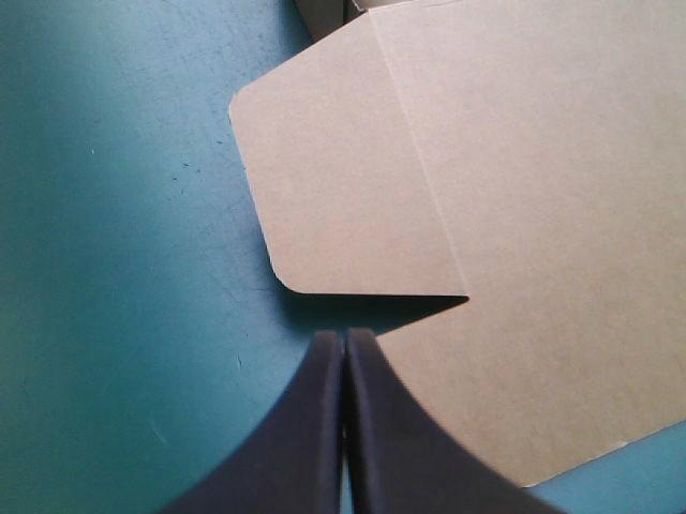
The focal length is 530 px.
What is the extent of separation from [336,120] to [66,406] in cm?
20.9

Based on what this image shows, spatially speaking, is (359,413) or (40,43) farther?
(40,43)

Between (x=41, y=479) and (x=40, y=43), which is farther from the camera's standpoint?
(x=40, y=43)

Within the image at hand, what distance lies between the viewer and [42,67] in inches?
15.77

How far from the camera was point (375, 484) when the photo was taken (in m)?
0.064

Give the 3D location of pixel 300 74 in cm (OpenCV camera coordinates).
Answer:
(-2.2, -9.0, 30.4)

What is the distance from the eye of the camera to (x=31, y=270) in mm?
319

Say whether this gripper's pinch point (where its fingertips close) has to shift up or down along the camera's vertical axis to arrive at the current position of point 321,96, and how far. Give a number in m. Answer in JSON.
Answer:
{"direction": "up", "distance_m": 0.107}

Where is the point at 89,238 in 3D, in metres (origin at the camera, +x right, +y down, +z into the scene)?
(-0.155, 0.005, 0.332)

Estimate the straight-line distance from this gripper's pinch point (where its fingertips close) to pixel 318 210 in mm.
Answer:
171

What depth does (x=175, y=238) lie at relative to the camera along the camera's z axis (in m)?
0.336

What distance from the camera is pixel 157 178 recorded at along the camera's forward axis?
0.358m

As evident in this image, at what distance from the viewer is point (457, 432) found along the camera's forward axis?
24.9cm

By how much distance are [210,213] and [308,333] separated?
10.4 centimetres

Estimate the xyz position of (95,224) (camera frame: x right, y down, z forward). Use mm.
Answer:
(-153, -4, 337)

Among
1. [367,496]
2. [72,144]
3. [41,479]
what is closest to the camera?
[367,496]

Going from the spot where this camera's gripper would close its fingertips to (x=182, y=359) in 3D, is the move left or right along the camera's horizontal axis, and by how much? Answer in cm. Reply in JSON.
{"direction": "left", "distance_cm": 8.9}

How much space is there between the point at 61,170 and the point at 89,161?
18mm

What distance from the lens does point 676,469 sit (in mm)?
287

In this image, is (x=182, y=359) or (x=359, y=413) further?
(x=182, y=359)

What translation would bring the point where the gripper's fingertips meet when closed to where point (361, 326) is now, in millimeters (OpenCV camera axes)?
(12, 25, 194)

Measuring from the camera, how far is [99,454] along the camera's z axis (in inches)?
10.65

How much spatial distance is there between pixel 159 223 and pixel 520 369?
23.1 centimetres

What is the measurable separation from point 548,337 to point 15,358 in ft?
0.918

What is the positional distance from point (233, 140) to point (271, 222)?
0.113 meters

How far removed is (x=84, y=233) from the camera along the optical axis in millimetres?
333

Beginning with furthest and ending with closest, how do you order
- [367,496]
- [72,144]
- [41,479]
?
[72,144]
[41,479]
[367,496]
